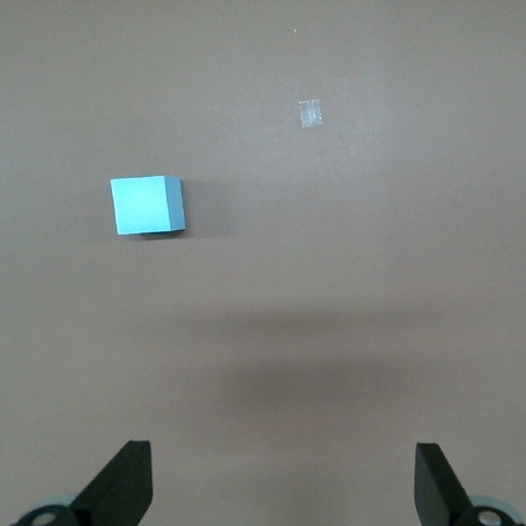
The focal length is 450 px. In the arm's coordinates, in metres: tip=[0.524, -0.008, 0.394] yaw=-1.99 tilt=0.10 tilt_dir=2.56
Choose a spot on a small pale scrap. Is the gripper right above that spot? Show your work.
Small pale scrap: at (310, 115)
Spot straight below the gripper: (310, 272)
Offset right in the image ≈ 0.005 m
Offset up in the image ≈ 0.186 m
Image right, in the arm's axes = (cos(yaw), sin(yaw)) = (cos(-1.99), sin(-1.99)) = (-0.407, -0.913)
Image up, in the arm's axes = (-sin(yaw), cos(yaw)) = (0.913, -0.407)
Move = offset right * image right + offset up * image up = 0.005 * (-0.407, -0.913) + 0.186 * (0.913, -0.407) = (0.168, -0.080) m
Goal = tip + move = (0.524, -0.008) + (0.168, -0.080) = (0.692, -0.088) m
Distance to move = sqrt(0.168^2 + (-0.080)^2) = 0.186 m
Lined up (within 0.02 m)? 0.186 >= 0.02, so no
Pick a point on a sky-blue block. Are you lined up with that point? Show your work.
Sky-blue block: at (146, 206)
Spot straight below the gripper: (310, 272)
Offset right in the image ≈ -0.180 m
Offset up in the image ≈ 0.086 m
Image right, in the arm's axes = (cos(yaw), sin(yaw)) = (cos(-1.99), sin(-1.99)) = (-0.407, -0.913)
Image up, in the arm's axes = (-sin(yaw), cos(yaw)) = (0.913, -0.407)
Move = offset right * image right + offset up * image up = -0.180 * (-0.407, -0.913) + 0.086 * (0.913, -0.407) = (0.152, 0.129) m
Goal = tip + move = (0.524, -0.008) + (0.152, 0.129) = (0.676, 0.121) m
Distance to move = sqrt(0.152^2 + 0.129^2) = 0.199 m
Lined up (within 0.02 m)? 0.199 >= 0.02, so no
